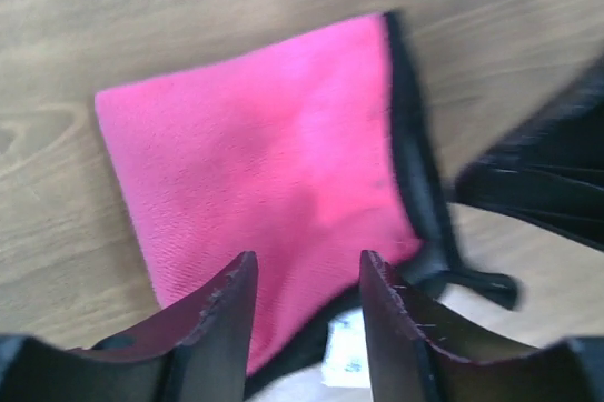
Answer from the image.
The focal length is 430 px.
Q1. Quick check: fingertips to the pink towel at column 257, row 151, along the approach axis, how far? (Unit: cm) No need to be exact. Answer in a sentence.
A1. Depth-wise, along the approach, the pink towel at column 257, row 151 lies in front of the fingers by 7 cm.

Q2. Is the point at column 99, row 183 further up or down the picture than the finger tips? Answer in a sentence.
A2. In the picture, the point at column 99, row 183 appears further up.

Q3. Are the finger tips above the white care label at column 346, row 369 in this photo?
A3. Yes.

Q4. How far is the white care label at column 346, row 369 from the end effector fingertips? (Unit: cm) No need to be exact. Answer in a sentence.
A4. The straight-line distance between the gripper tips and the white care label at column 346, row 369 is 9 cm.

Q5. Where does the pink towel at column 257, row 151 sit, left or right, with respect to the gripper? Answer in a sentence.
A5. Horizontally, the pink towel at column 257, row 151 is offset from the gripper to the left.

